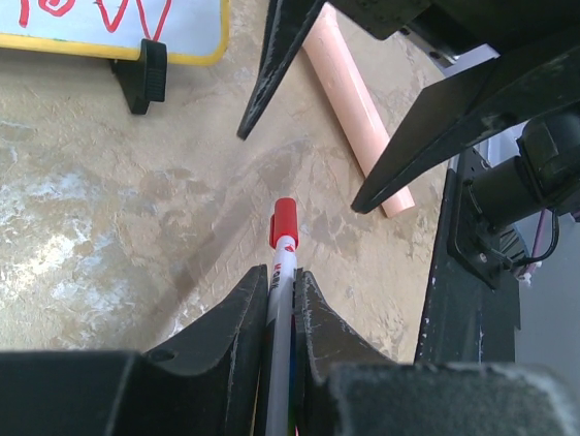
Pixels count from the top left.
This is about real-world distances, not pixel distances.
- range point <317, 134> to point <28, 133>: 206 mm
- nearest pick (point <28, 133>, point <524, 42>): point <524, 42>
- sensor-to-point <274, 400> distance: 93 mm
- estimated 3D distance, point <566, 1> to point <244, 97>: 214 mm
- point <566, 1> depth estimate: 123 mm
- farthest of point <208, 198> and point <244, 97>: point <244, 97>
